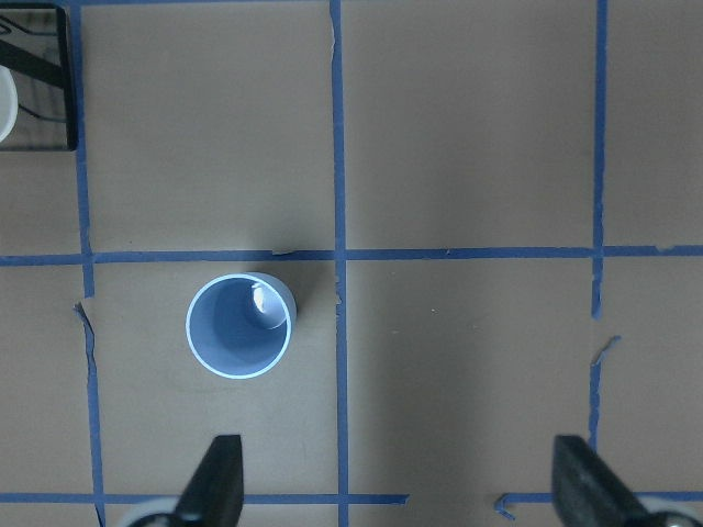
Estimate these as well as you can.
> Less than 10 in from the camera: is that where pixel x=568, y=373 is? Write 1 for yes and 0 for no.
0
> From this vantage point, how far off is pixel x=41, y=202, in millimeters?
477 mm.
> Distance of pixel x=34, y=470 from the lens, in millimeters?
498 mm.
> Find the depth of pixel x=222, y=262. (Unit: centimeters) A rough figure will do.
48 cm.
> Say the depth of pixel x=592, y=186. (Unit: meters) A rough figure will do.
0.47 m.
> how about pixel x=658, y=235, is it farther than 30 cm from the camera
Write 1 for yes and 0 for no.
1
